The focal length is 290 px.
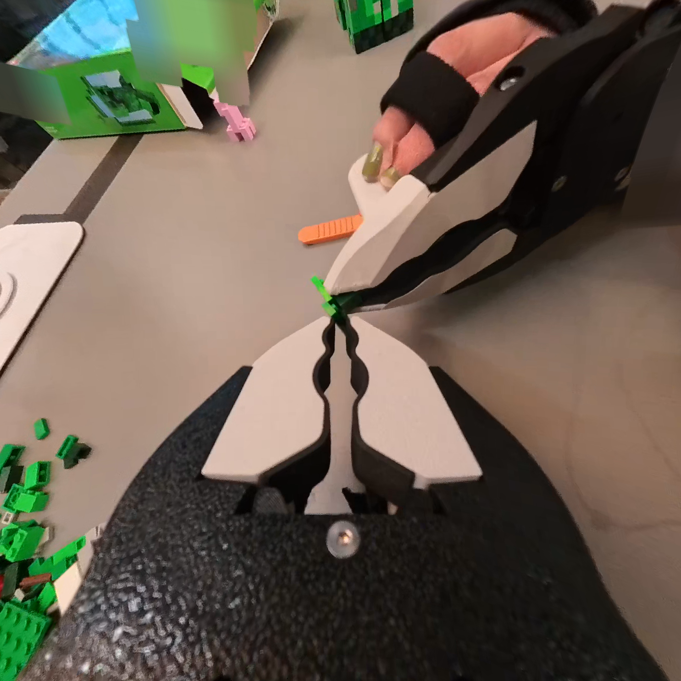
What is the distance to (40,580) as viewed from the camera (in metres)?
0.17

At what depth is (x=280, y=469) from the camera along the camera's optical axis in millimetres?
64

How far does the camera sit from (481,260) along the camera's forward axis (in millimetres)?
139

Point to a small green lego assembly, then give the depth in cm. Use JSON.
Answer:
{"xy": [333, 304], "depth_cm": 13.1}

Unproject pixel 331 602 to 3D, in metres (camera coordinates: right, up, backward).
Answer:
(-0.001, -0.039, -0.043)

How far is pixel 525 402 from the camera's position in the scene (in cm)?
15.3

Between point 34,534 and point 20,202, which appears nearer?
point 34,534

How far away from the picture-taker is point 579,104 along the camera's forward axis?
0.311 ft

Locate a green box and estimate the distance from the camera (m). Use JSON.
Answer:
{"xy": [111, 95], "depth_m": 0.330}

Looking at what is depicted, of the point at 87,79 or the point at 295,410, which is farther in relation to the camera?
the point at 87,79

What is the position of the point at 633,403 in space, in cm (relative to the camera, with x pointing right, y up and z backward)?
(14.5, -3.1, -14.1)

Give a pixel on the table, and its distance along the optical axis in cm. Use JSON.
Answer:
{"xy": [184, 258], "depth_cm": 26.1}

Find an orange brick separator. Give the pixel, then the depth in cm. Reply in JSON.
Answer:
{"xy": [328, 230], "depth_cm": 22.5}

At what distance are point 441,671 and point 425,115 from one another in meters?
0.14

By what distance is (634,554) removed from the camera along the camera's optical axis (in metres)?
0.12

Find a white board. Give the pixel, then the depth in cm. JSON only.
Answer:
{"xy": [33, 272], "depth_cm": 30.2}

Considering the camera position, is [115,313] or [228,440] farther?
[115,313]

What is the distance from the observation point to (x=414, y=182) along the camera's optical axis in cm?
10.2

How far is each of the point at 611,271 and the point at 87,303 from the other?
411 mm

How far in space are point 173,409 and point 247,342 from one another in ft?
0.23

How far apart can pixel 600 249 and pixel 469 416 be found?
0.572ft

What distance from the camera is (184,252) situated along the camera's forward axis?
0.26 m
